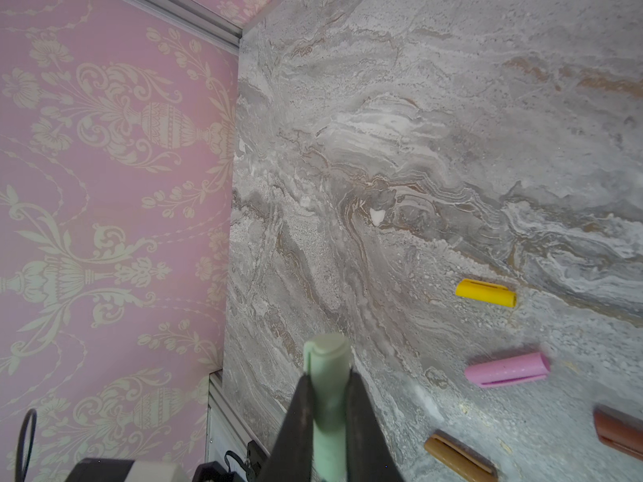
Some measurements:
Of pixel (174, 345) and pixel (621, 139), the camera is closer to pixel (621, 139).
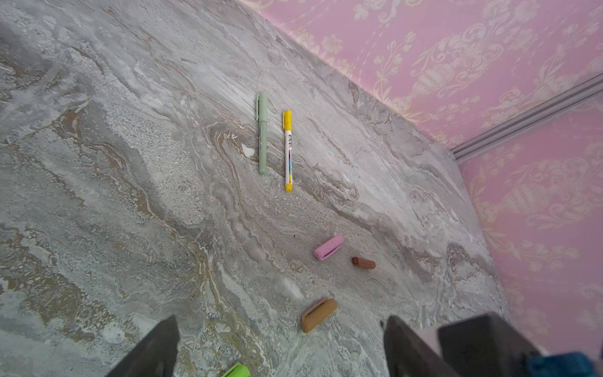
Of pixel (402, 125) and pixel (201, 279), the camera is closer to pixel (201, 279).
